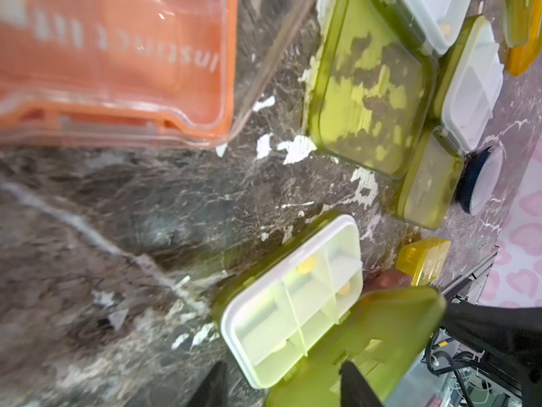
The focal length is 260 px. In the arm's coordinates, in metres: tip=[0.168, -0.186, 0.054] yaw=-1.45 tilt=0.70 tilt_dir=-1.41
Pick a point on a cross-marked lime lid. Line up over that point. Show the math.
Cross-marked lime lid: pixel (375, 82)
Going straight down, the gripper lands at: (242, 327)
Gap right in the image ~ 0.102 m
Gap up in the image ~ 0.094 m
Image right, in the arm's axes = (cos(yaw), sin(yaw)) = (cos(-1.45), sin(-1.45)) = (0.121, -0.993)
Image up, in the arm's axes = (-sin(yaw), cos(yaw)) = (0.993, 0.121)
Move = gap right * image right + gap up * image up = 0.102 * (0.121, -0.993) + 0.094 * (0.993, 0.121) = (0.106, -0.090) m
Goal = tip + move = (0.168, -0.186) + (0.106, -0.090) = (0.274, -0.276) m
Length of the move = sqrt(0.106**2 + (-0.090)**2) = 0.139 m
Lined up to begin with (within 0.02 m)? 0.139 >= 0.02, so no
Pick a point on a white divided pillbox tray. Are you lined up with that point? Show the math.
White divided pillbox tray: pixel (281, 314)
Going straight down, the gripper lands at: (242, 327)
Gap right in the image ~ 0.021 m
Gap up in the image ~ -0.005 m (measured parallel to the ground, though from here the point appears above the landing spot)
Image right, in the arm's axes = (cos(yaw), sin(yaw)) = (cos(-1.45), sin(-1.45)) = (0.121, -0.993)
Image up, in the arm's axes = (-sin(yaw), cos(yaw)) = (0.993, 0.121)
Move = gap right * image right + gap up * image up = 0.021 * (0.121, -0.993) + (-0.005) * (0.993, 0.121) = (-0.002, -0.021) m
Goal = tip + move = (0.168, -0.186) + (-0.002, -0.021) = (0.166, -0.207) m
Length of the move = sqrt((-0.002)**2 + (-0.021)**2) = 0.021 m
Lined up (within 0.02 m)? 0.021 >= 0.02, so no
